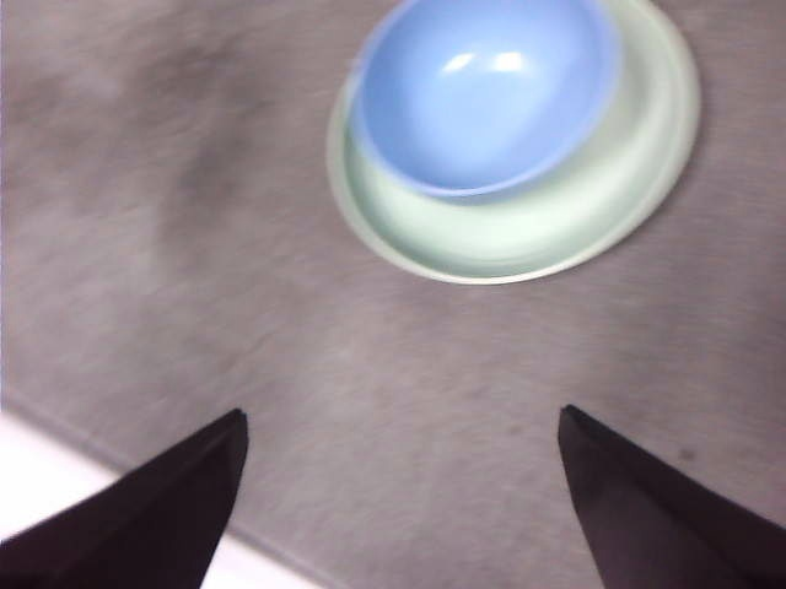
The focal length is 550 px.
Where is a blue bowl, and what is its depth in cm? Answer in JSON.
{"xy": [479, 92], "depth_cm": 35.2}
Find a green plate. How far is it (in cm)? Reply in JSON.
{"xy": [569, 217], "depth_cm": 31.2}
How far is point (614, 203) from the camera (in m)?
0.30
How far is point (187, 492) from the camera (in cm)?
9.4
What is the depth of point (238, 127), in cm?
39.5
